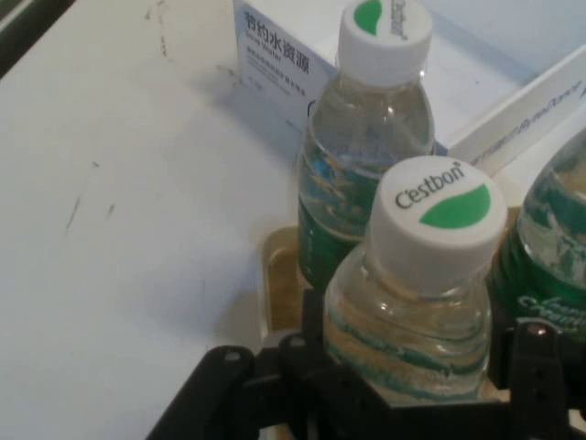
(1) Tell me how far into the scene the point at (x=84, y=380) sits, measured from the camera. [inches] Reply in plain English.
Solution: In this image, the depth of the point at (x=84, y=380) is roughly 12 in.
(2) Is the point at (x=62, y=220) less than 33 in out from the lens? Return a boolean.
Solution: True
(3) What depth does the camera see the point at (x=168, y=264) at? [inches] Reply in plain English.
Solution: The camera sees the point at (x=168, y=264) at a depth of 14 in.
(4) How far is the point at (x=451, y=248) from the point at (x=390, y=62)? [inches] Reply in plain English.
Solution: The straight-line distance between the point at (x=451, y=248) and the point at (x=390, y=62) is 3 in.
